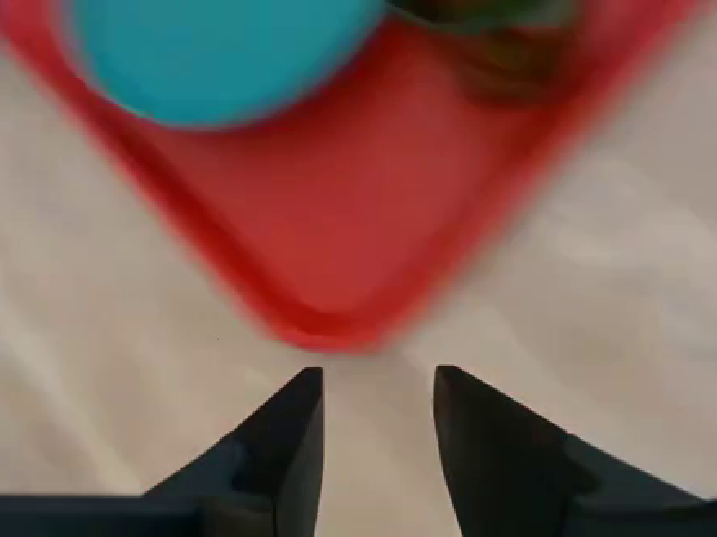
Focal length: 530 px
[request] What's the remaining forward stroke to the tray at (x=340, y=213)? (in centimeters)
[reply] 21.7
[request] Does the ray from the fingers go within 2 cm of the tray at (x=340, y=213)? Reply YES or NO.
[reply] YES
